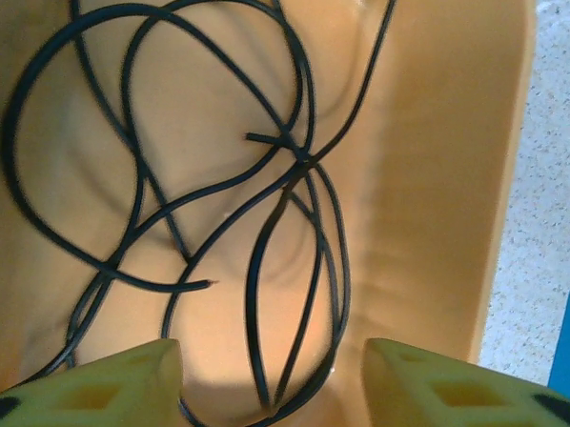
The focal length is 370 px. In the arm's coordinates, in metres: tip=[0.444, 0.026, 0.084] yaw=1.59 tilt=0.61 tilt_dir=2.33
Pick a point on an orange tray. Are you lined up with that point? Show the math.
Orange tray: pixel (456, 177)
Where the gripper would land if it went straight down: (198, 296)
Offset right in the picture ≈ 0.092 m
Offset up in the picture ≈ 0.046 m
Picture right, in the arm's axes = (cos(yaw), sin(yaw)) = (cos(1.59), sin(1.59)) = (-0.019, 1.000)
Picture up, in the arm's axes = (-sin(yaw), cos(yaw)) = (-1.000, -0.019)
Move = offset right * picture right + offset up * picture up = 0.092 * (-0.019, 1.000) + 0.046 * (-1.000, -0.019) = (-0.048, 0.091) m
Target = tip + move = (0.444, 0.026) + (-0.048, 0.091) = (0.396, 0.117) m
Length of the move = sqrt((-0.048)^2 + 0.091^2) = 0.103 m
Lined up (within 0.02 m)? 0.103 >= 0.02, so no
